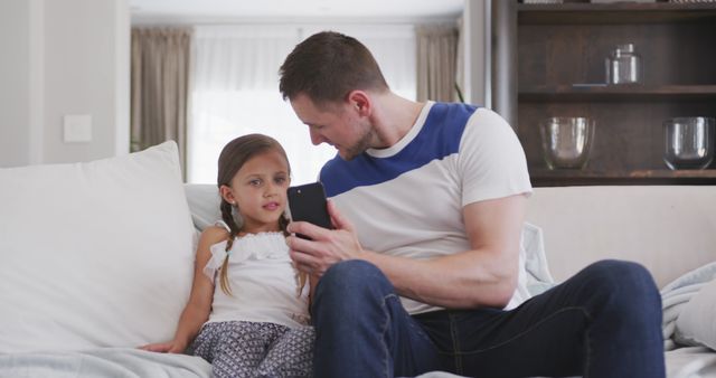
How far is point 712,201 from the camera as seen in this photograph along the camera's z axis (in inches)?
83.4

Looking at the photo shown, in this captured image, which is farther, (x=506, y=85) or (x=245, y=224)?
(x=506, y=85)

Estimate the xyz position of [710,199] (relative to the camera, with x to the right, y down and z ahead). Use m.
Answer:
(0.83, 0.03, 2.12)

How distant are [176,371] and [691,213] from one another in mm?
1270

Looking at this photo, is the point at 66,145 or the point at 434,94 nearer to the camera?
the point at 66,145

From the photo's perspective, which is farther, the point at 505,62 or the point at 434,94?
the point at 434,94

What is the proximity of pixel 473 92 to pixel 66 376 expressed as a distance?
2.37 m

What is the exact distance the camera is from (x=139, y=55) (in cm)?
873

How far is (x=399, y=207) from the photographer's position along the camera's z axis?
5.34ft

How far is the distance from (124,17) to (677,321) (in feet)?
7.99

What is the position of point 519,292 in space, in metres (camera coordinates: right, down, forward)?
(0.29, 0.19, 1.62)

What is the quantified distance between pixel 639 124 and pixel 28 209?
236cm

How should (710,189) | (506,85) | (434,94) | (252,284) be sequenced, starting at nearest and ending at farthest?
(252,284)
(710,189)
(506,85)
(434,94)

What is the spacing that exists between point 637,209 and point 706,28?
1.54 meters

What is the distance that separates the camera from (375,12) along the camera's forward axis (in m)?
8.28

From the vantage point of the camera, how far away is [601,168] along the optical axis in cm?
333

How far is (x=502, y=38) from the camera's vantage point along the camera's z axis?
312 cm

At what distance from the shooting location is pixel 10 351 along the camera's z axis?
156 centimetres

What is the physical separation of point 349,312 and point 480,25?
2.41m

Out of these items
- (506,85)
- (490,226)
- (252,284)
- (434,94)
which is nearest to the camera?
(490,226)

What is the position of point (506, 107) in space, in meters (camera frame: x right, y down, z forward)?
(0.51, -0.28, 3.11)

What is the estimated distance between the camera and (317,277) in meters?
1.52

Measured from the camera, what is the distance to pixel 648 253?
2074mm
